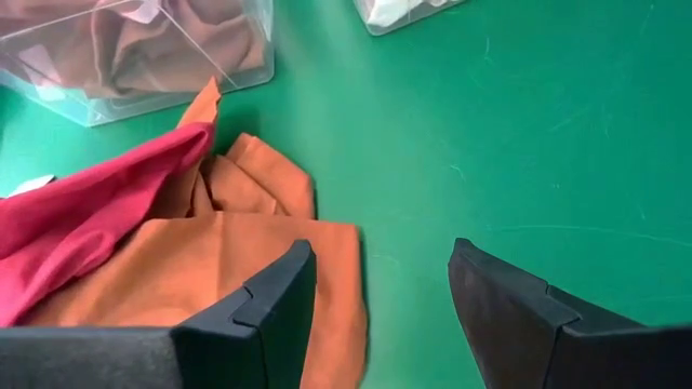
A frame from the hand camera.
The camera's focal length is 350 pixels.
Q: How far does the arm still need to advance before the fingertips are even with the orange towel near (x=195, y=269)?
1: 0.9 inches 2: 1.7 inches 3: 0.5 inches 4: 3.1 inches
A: 4: 3.1 inches
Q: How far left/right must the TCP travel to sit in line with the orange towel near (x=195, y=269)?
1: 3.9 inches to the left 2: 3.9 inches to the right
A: 1: 3.9 inches to the left
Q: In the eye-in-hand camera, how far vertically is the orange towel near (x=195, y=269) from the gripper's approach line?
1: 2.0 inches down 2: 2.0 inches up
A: 1: 2.0 inches down
